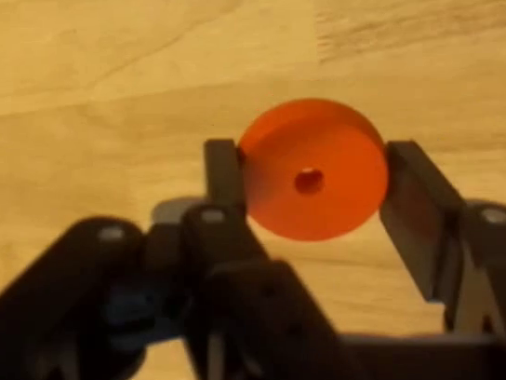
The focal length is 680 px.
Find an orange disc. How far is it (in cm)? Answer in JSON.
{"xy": [314, 157], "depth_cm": 16.3}
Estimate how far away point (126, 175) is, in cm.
35.9
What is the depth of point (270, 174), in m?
0.166
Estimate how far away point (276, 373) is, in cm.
7.9
